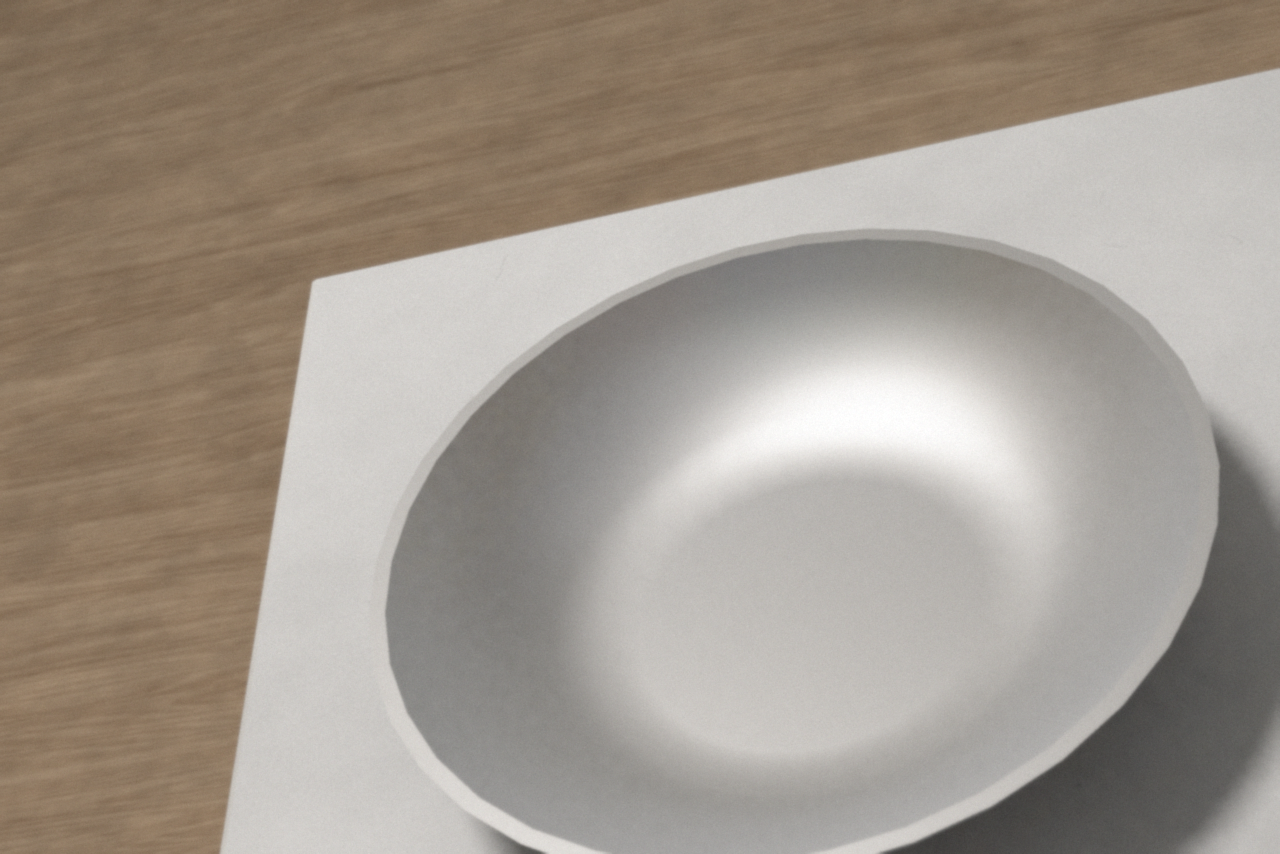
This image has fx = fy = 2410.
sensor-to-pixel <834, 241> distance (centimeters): 45.1
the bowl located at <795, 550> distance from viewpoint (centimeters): 43.1
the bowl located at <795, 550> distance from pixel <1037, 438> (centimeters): 4.7
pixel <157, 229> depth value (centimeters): 221.1
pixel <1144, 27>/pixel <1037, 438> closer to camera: pixel <1037, 438>
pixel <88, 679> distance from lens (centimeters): 181.1
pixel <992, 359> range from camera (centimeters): 43.7
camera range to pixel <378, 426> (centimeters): 49.4
